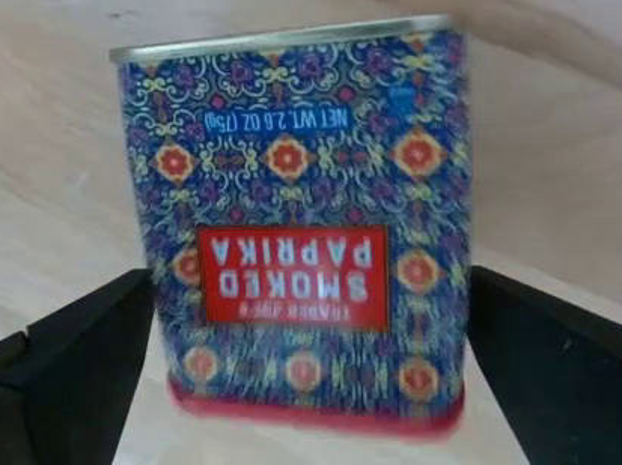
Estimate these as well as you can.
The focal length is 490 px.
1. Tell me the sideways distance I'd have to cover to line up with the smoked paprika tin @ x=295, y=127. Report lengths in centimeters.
0.4 cm to the left.
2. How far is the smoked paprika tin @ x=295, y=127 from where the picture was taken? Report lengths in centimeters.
About 8.4 cm.
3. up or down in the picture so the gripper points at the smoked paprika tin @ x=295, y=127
Up.
